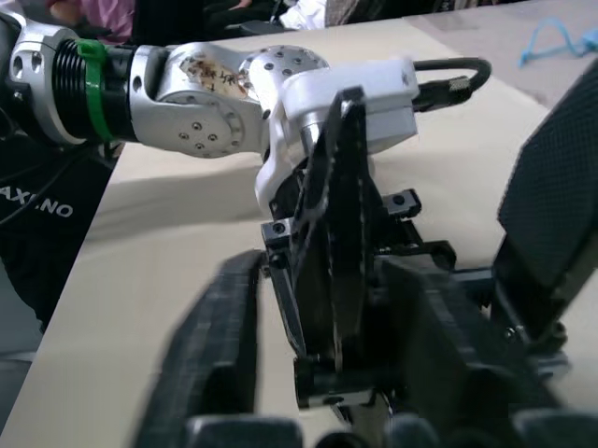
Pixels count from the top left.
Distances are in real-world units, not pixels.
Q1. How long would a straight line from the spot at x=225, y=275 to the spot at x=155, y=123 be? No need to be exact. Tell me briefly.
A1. About 16 centimetres apart.

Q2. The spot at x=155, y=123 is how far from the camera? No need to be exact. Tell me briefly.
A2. Its depth is about 21 centimetres.

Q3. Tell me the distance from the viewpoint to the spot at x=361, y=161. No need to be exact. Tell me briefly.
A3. 7 centimetres or so.

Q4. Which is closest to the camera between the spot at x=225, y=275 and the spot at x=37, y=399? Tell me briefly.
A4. I'd say the spot at x=225, y=275.

